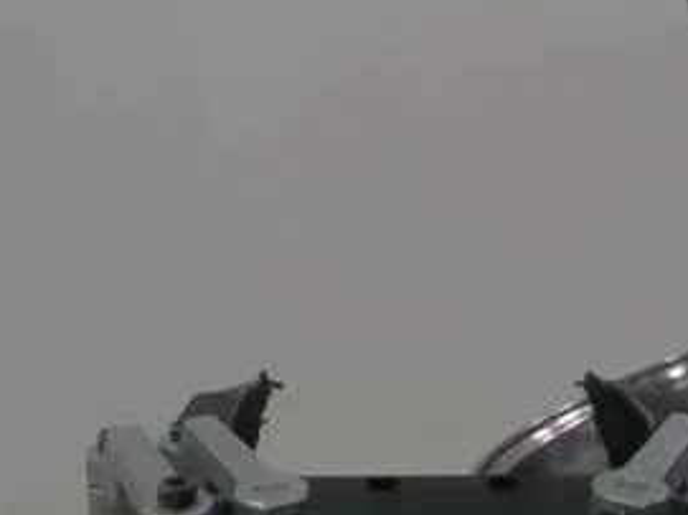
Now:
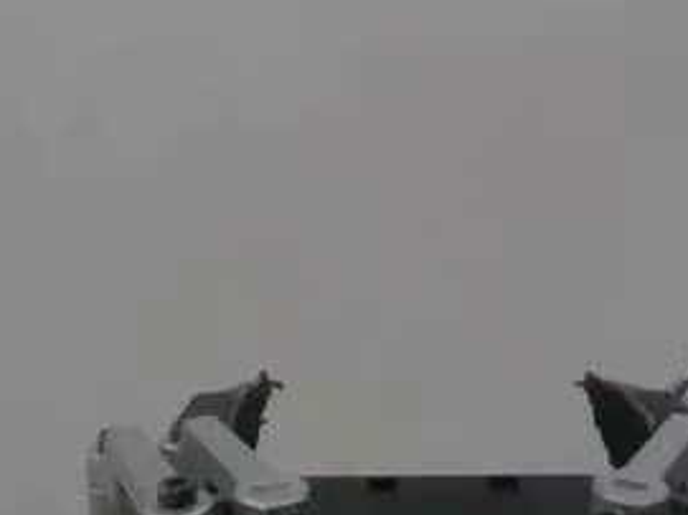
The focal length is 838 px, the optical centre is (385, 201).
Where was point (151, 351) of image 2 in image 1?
[38, 286]
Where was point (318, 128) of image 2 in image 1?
[259, 122]
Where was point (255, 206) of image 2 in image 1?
[179, 178]
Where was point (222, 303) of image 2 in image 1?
[121, 259]
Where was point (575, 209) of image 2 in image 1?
[470, 263]
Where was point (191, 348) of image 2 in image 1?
[79, 294]
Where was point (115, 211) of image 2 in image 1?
[43, 144]
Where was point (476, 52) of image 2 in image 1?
[422, 96]
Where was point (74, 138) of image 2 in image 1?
[23, 63]
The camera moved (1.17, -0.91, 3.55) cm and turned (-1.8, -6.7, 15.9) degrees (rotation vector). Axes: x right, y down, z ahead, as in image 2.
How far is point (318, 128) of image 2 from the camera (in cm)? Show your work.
In image 1: (259, 122)
Lens distortion: small
With the camera's turn undone = (259, 122) rotated by (1.8, 6.7, -15.9) degrees = (336, 121)
Parallax in x = 336 - 318 = 18 px
Pixels from centre = 336 - 385 = -49 px
Depth = (focal length * move right - pixels from centre * move ahead) / parallax = (838 * 1.17 - (-49) * 3.55) / 18 = (980.46 - (-173.95)) / 18 = 1154.41 / 18 = 64.1 cm
